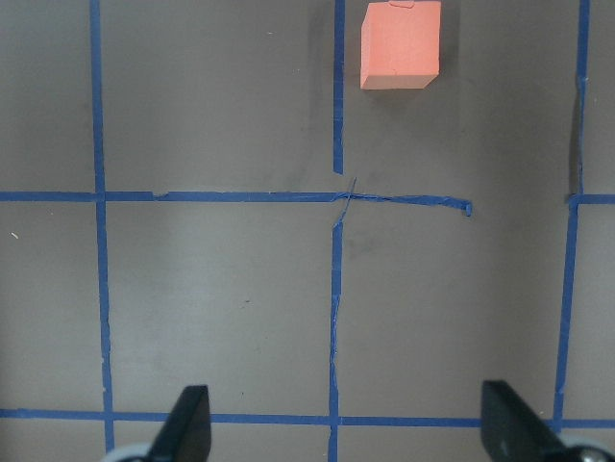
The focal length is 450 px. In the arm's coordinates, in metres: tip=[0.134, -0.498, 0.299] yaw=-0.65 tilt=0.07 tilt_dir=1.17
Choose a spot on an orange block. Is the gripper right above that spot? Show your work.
Orange block: at (400, 31)
Spot straight below the gripper: (329, 277)
Offset right in the image ≈ 0.063 m
Offset up in the image ≈ 0.218 m
Image right, in the arm's axes = (cos(yaw), sin(yaw)) = (cos(-0.65), sin(-0.65)) = (0.796, -0.605)
Image up, in the arm's axes = (-sin(yaw), cos(yaw)) = (0.605, 0.796)
Move = offset right · image right + offset up · image up = 0.063 · (0.796, -0.605) + 0.218 · (0.605, 0.796) = (0.182, 0.135) m
Goal = tip + move = (0.134, -0.498) + (0.182, 0.135) = (0.316, -0.363) m
Length of the move = √(0.182² + 0.135²) = 0.227 m
Lined up (within 0.02 m)? 0.227 ≥ 0.02, so no
